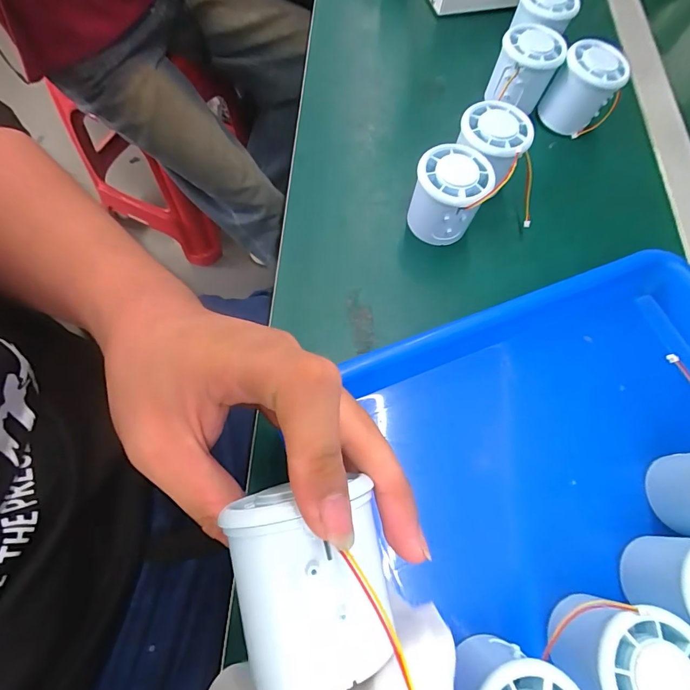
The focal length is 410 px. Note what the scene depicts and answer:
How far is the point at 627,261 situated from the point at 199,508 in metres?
0.345

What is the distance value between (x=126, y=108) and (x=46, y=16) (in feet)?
0.449

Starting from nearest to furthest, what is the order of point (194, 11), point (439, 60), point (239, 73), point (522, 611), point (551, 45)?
point (522, 611) → point (551, 45) → point (439, 60) → point (194, 11) → point (239, 73)

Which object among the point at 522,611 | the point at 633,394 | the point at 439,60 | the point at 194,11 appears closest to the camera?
the point at 522,611

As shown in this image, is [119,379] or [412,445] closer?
[119,379]

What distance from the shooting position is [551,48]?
1.223 ft

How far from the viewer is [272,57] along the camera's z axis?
2.676ft

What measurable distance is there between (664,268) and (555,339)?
0.370ft

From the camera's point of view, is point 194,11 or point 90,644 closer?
point 90,644

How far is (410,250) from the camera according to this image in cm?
35.1

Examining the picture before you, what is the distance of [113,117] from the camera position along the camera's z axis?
688 millimetres

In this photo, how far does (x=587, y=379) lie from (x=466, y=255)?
0.438 feet

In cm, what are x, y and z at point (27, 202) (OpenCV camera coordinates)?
(-18.7, -8.4, 24.2)

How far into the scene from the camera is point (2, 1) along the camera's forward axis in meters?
0.531

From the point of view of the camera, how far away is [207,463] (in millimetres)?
167

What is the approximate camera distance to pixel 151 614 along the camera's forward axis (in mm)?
322

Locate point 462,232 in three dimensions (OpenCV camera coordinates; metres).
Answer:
(0.099, -0.095, 0.348)

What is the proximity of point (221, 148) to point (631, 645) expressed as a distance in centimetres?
84.2

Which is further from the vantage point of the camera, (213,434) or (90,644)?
(90,644)

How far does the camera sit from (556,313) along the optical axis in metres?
0.305

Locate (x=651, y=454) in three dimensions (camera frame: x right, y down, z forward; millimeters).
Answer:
(214, 77, 288)

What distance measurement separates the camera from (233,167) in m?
0.774

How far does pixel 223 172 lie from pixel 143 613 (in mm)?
699
